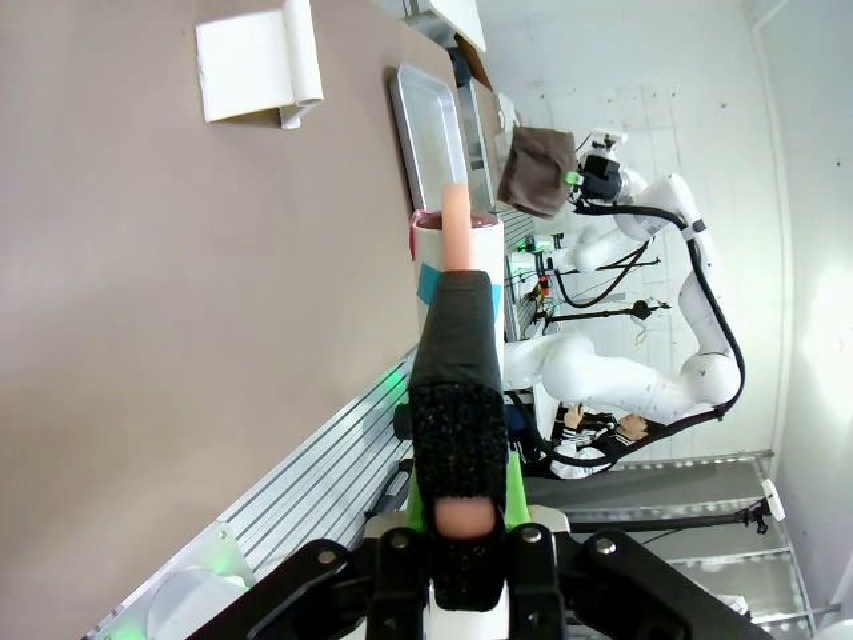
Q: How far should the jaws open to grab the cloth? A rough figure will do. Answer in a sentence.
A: Side to side, the width of the cloth is about 4 in.
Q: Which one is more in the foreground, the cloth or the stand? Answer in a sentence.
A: Between the cloth and the stand, the one that comes first in depth is the stand.
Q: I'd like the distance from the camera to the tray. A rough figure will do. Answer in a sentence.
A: The range from the camera to the tray is 36 in.
